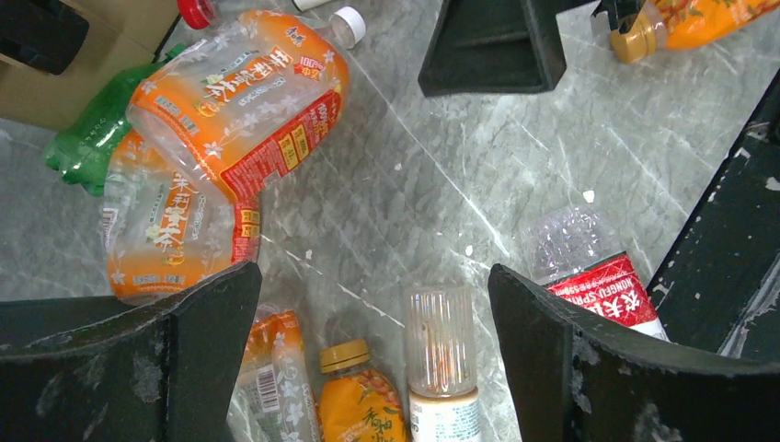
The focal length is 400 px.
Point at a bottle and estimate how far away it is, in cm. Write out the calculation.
Location: (440, 324)
Opposite edges: (408, 367), (475, 363)
Apparent span = √((475 - 408)² + (367 - 363)²) = 67 px
Real span ≈ 4.9 cm
Depth = focal length · real span / apparent span = 400 · 4.9 / 67 = 29.3 cm
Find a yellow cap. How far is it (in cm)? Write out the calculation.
Location: (342, 356)
Opposite edges: (320, 363), (367, 349)
Apparent span = √((367 - 320)² + (363 - 349)²) = 49 px
Real span ≈ 3.8 cm
Depth = focal length · real span / apparent span = 400 · 3.8 / 49 = 31.0 cm
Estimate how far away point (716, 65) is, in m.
0.31
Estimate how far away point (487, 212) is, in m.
0.34
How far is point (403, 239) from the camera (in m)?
0.35
